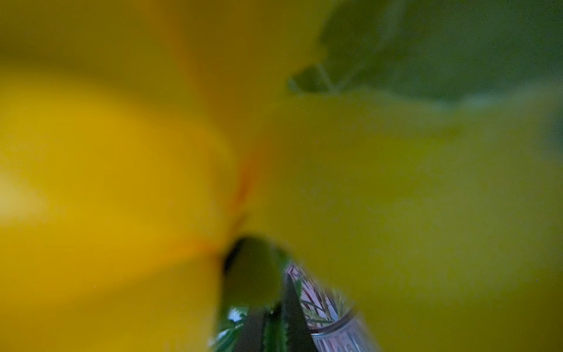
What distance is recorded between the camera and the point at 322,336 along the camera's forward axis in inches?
5.83

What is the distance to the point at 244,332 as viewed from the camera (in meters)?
0.06

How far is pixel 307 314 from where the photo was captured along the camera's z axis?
14.0 centimetres

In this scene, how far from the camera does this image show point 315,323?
147mm

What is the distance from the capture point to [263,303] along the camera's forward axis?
2.90 inches

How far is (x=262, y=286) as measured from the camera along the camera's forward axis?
2.66 inches
